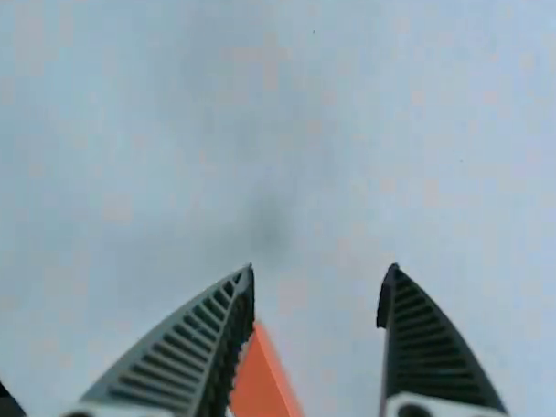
distance from the surface at column 460, row 175 to the surface at column 500, row 185 is roughly 1.4 centimetres
In this image, the depth of the surface at column 460, row 175 is roughly 15.7 centimetres.
Along the camera's viewing axis, the surface at column 153, row 164 is 18.2 centimetres out.
Measured in 3D, the distance from the surface at column 478, row 253 to the surface at column 153, row 164 is 13.8 centimetres.
Measured from the camera, the surface at column 478, row 253 is 15.6 centimetres away.
